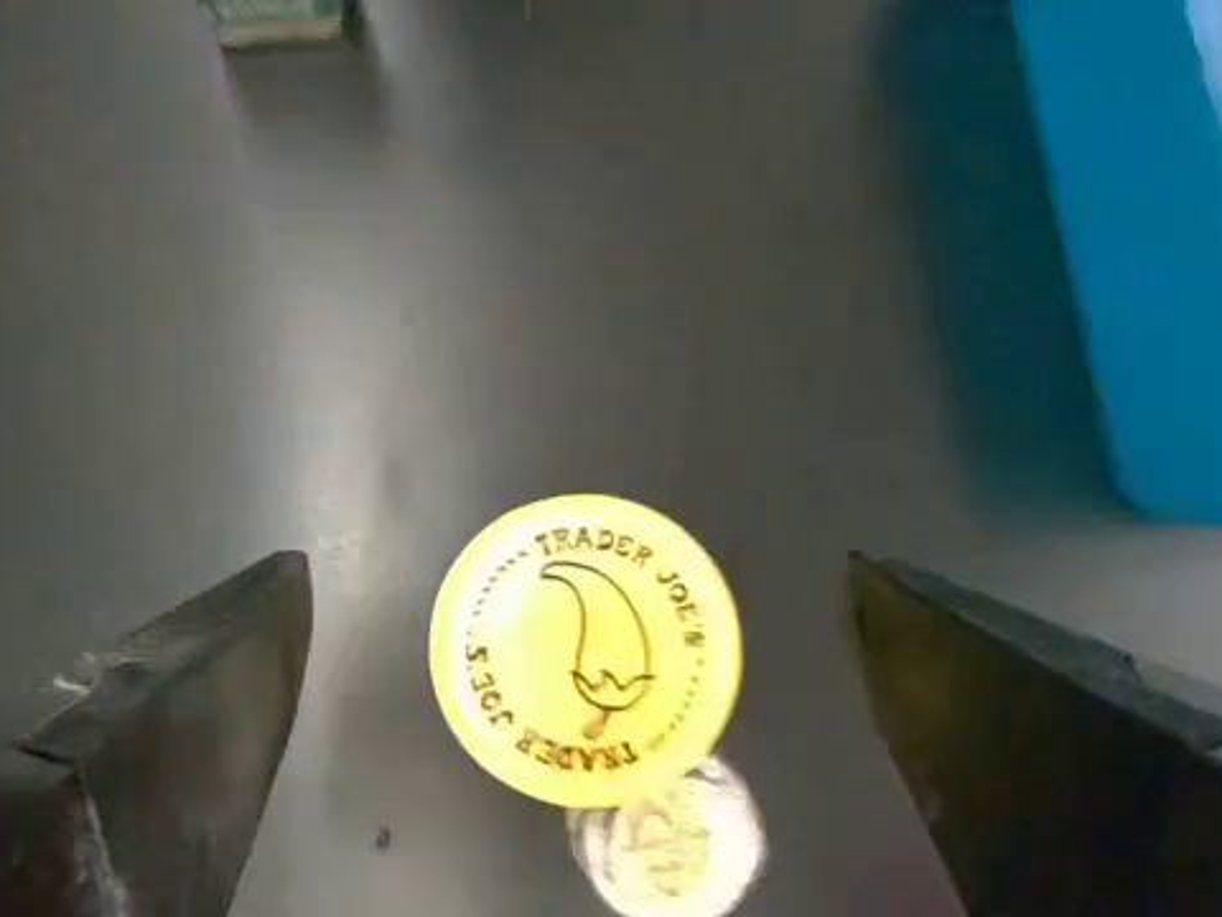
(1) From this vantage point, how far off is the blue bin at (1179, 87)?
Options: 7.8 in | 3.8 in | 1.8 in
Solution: 7.8 in
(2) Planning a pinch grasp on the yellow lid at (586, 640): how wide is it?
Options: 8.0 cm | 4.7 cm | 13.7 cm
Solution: 4.7 cm
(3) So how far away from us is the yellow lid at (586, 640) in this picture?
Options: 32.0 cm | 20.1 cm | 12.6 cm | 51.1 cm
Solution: 12.6 cm
